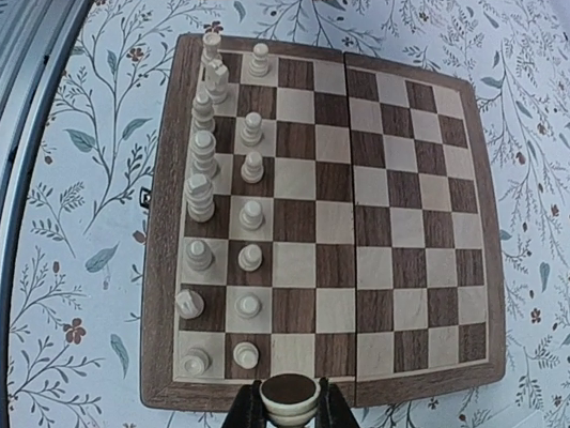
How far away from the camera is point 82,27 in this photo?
287 millimetres

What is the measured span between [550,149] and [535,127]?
0.108ft

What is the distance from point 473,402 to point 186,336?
9.90 inches

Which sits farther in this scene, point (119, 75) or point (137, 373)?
point (119, 75)

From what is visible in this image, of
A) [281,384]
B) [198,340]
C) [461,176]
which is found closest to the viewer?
[281,384]

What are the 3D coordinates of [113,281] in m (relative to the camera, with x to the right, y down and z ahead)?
(-0.123, 0.049, 0.240)

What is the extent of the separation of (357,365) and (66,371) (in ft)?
0.69

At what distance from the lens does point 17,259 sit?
8.93 inches

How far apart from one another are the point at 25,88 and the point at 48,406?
0.884 feet

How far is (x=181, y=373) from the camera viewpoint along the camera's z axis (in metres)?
0.21

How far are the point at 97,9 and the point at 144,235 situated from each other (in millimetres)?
243

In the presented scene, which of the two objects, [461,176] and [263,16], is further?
[263,16]

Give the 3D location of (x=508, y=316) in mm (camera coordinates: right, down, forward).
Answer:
(212, 97, 293)

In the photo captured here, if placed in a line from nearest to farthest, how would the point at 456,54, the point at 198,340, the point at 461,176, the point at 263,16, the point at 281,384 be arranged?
1. the point at 281,384
2. the point at 198,340
3. the point at 461,176
4. the point at 263,16
5. the point at 456,54

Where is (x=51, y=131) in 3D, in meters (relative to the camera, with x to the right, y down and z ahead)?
(-0.195, -0.069, 0.257)

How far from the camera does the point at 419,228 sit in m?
0.27

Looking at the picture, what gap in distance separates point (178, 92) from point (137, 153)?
57 mm

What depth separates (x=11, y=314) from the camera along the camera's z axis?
0.21 m

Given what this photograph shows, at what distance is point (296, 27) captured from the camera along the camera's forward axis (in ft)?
1.08

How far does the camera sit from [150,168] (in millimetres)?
266

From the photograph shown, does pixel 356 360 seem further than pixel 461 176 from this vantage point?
No

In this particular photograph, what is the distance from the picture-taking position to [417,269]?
0.26 meters

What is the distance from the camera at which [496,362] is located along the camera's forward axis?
0.25 metres
